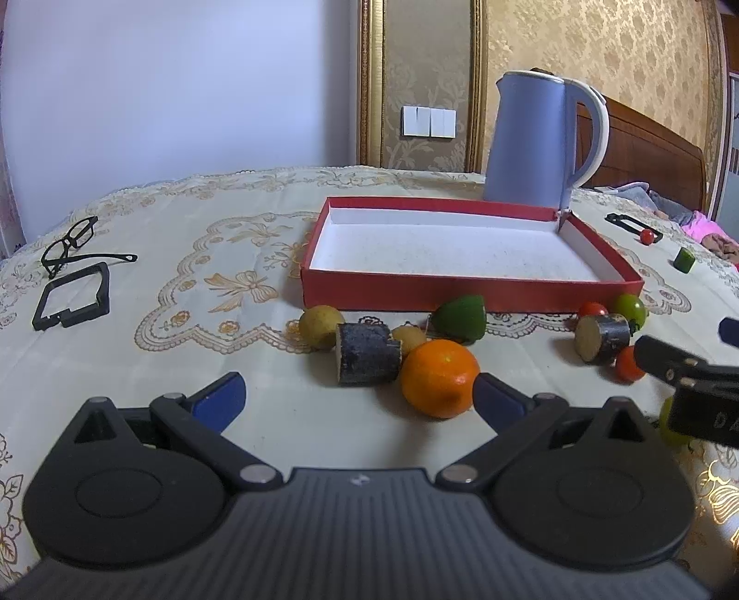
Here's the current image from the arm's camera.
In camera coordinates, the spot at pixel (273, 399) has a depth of 18.3 cm.
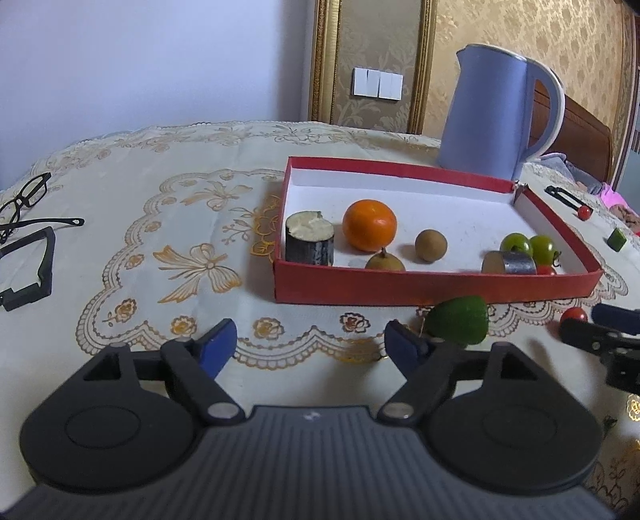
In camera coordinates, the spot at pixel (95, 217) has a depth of 25.8 cm.
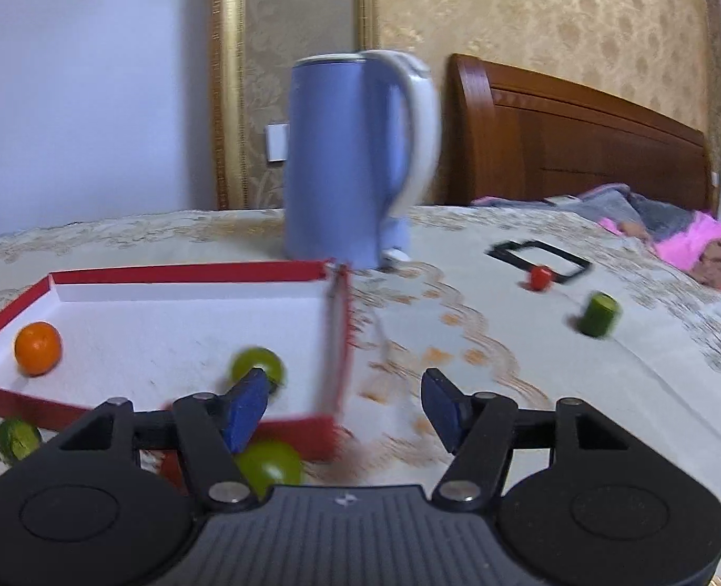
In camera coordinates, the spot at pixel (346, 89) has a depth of 35.1 cm.
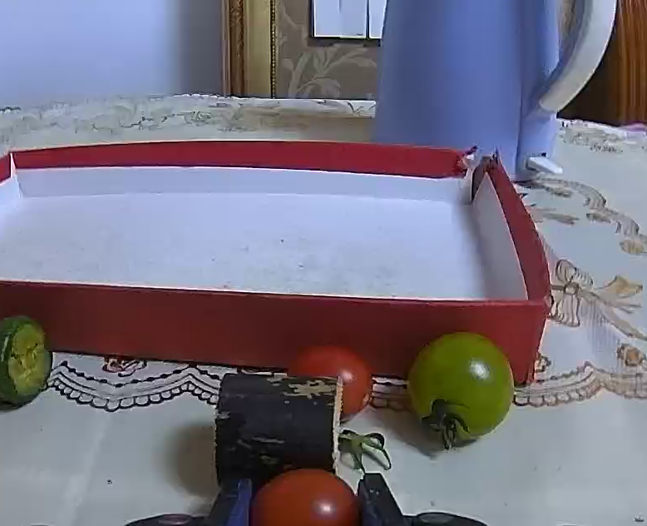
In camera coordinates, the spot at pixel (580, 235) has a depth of 35.6 cm.
